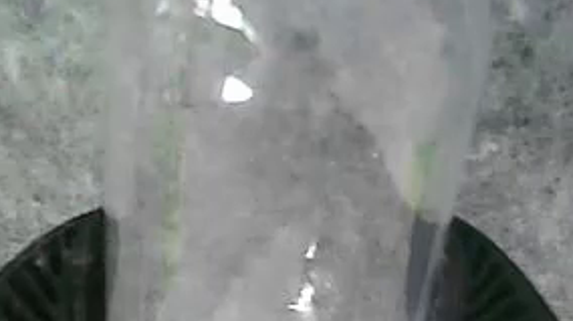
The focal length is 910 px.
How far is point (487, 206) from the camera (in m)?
0.132
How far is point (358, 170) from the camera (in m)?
0.123
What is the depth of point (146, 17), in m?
0.116
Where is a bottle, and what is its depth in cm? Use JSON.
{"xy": [301, 37], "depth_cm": 11.4}
